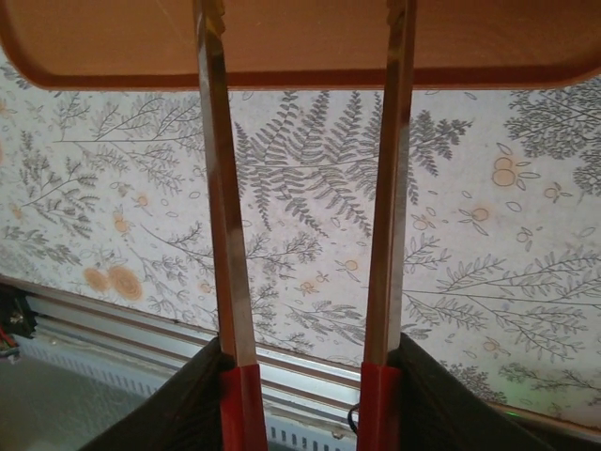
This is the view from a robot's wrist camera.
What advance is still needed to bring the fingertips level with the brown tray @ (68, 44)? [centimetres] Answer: 21.0 centimetres.
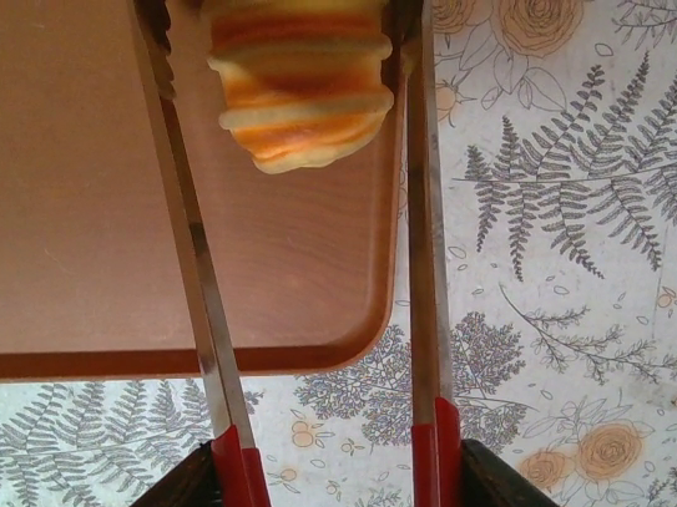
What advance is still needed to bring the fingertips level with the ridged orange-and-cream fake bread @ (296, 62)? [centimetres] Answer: 10.9 centimetres.
